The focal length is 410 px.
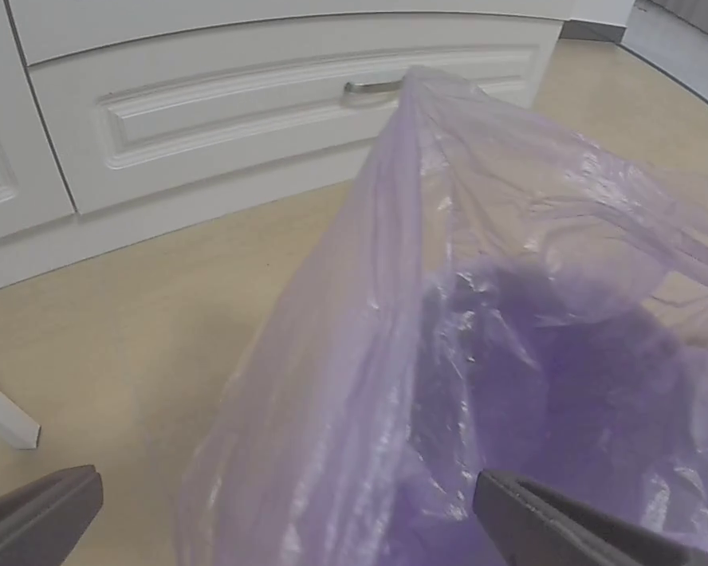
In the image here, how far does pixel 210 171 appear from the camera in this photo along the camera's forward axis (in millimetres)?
467

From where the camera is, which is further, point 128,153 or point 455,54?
point 455,54

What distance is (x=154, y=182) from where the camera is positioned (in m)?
0.430

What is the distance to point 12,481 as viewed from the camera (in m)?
0.284

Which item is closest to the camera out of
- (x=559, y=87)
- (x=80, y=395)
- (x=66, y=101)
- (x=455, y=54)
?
(x=66, y=101)

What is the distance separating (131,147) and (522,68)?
25.18 inches

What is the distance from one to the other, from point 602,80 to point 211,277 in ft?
5.004

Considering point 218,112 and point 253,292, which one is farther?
point 253,292

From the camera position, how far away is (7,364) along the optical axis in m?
0.352

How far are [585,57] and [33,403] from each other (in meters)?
1.981

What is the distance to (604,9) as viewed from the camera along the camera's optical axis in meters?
1.571

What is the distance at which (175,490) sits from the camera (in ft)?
1.066

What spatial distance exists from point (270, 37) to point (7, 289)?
0.443 meters

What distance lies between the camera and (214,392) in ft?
1.289

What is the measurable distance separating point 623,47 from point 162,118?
7.946ft

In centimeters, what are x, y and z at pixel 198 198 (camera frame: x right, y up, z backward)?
(-19.7, 10.9, -49.7)

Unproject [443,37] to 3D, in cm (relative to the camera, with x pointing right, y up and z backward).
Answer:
(13.1, 32.9, -51.0)

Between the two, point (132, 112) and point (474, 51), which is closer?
point (132, 112)

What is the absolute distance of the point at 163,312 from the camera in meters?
0.437

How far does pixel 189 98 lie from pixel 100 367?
0.303 m

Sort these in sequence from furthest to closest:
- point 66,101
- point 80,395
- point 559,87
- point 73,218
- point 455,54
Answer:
1. point 559,87
2. point 455,54
3. point 73,218
4. point 80,395
5. point 66,101

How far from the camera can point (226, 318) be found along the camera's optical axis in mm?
450

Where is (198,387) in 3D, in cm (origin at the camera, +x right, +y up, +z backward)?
(-15.5, -10.7, -39.3)
